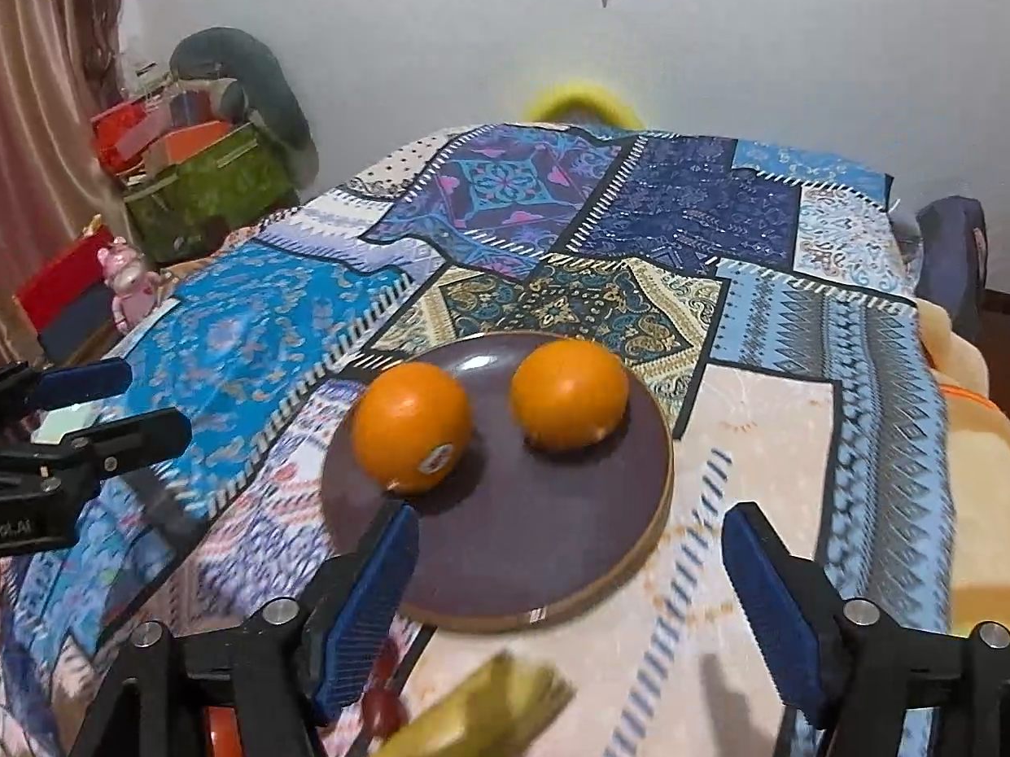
The horizontal direction the patchwork cloth located at column 742, row 273 must move in the image to reach the dark purple plate located at column 525, row 535 is left.
the dark purple plate located at column 525, row 535 is the destination; in depth from the camera, the patchwork cloth located at column 742, row 273 goes closer
If the small orange located at column 412, row 424 were picked up and set down at the patchwork cloth located at column 742, row 273, it would have traveled across the image to the right.
